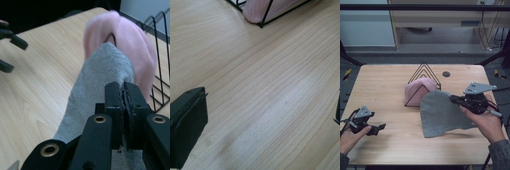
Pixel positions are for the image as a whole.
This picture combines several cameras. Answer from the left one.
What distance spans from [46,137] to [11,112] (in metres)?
0.106

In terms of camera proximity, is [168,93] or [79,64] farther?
[79,64]

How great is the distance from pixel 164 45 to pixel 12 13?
1276 mm

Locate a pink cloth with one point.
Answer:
(134,39)

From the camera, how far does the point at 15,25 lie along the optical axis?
1417 millimetres

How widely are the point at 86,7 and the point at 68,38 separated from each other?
133.4 centimetres

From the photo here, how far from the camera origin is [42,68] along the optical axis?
0.451m

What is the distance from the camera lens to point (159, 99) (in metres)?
0.352

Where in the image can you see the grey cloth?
[99, 81]

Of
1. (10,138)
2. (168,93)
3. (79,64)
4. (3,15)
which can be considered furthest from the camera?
(3,15)

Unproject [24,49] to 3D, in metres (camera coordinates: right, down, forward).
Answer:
(-0.152, -0.091, 0.417)

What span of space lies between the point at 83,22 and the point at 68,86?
1.057 feet

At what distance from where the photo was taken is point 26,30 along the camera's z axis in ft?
4.930

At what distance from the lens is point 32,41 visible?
0.541 metres

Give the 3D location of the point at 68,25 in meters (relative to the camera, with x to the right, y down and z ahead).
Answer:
(-0.058, -0.228, 0.599)

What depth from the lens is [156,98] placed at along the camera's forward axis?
35.5 cm

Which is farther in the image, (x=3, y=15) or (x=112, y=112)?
(x=3, y=15)

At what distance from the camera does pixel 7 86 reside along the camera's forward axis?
1.364 ft

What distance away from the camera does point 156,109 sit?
336 mm
